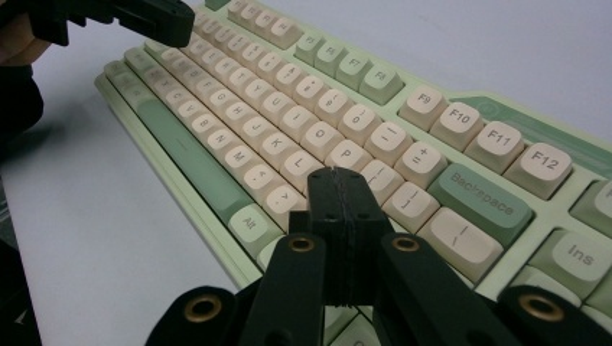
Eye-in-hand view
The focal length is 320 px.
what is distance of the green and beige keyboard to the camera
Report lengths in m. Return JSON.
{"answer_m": 0.182}
